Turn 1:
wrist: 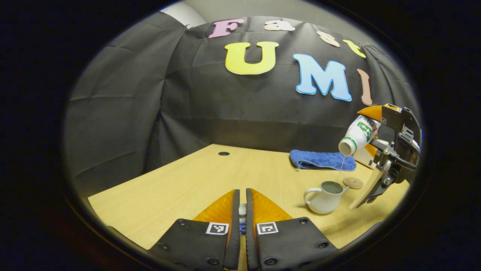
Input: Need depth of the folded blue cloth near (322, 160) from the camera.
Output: 0.477 m
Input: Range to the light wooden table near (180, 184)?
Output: 0.298 m
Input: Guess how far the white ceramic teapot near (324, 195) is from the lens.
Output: 0.185 m
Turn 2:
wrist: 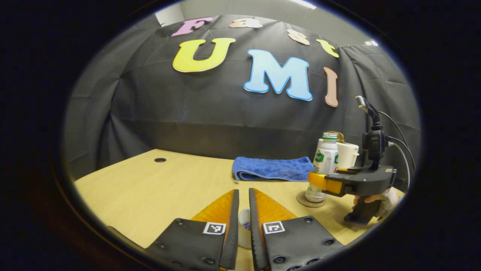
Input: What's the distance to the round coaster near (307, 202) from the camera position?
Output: 0.253 m
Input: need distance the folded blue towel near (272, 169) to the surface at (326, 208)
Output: 0.271 m
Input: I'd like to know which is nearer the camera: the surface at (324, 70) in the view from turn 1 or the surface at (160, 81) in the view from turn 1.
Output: the surface at (324, 70) in the view from turn 1
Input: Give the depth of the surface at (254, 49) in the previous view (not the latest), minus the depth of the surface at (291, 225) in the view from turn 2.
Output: 0.554 m
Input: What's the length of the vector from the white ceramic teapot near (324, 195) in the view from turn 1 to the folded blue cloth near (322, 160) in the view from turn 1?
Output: 0.355 m
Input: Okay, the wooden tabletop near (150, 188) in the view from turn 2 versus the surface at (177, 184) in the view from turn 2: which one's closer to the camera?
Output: the wooden tabletop near (150, 188) in the view from turn 2
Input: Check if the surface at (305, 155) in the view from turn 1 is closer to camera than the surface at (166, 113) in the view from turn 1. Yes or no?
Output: yes
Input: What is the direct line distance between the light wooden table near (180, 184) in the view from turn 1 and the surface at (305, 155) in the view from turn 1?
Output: 0.555 m
